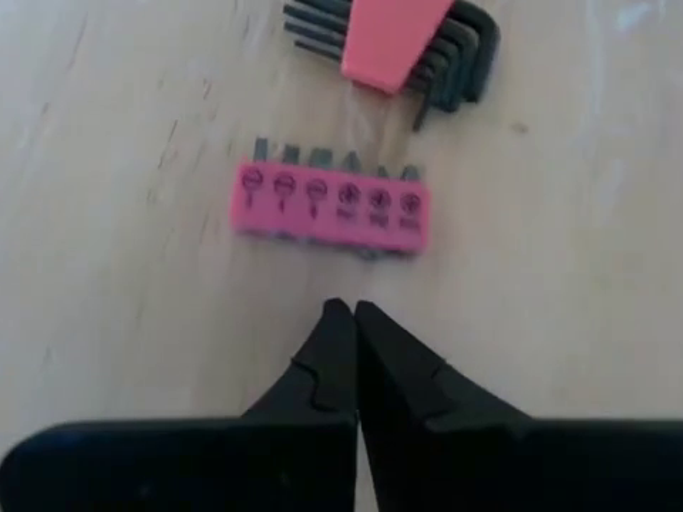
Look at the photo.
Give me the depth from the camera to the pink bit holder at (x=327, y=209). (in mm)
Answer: approximately 113 mm
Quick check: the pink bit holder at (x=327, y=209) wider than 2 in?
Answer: no
